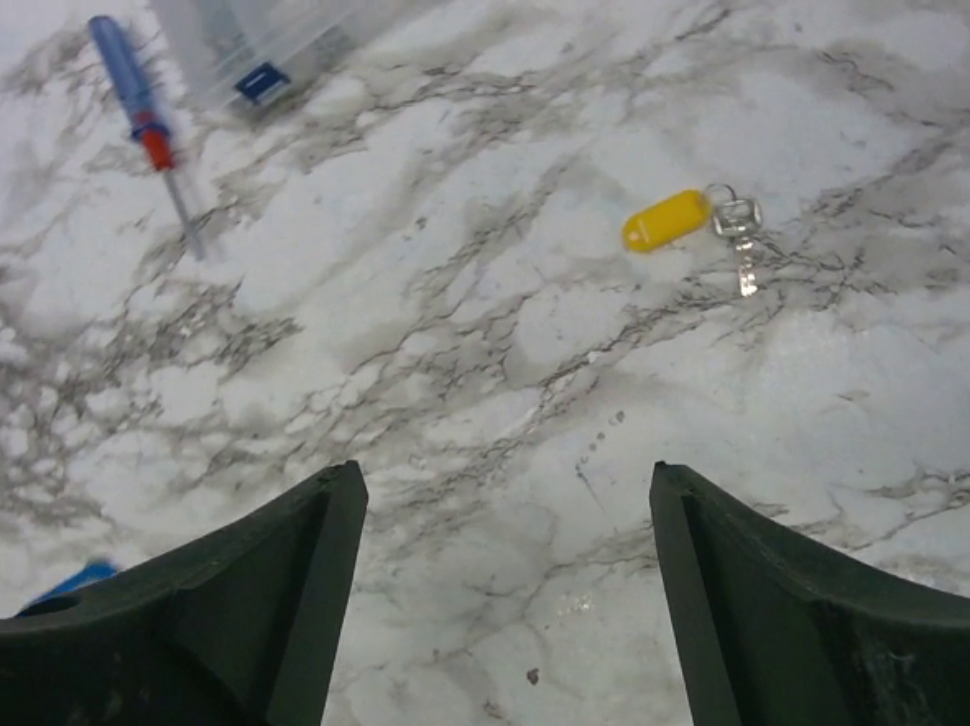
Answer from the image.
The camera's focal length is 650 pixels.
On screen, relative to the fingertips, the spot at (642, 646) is lower.
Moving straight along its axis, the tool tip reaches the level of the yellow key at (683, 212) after 8.6in.
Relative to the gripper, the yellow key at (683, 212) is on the right.
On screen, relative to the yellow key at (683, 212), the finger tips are lower.
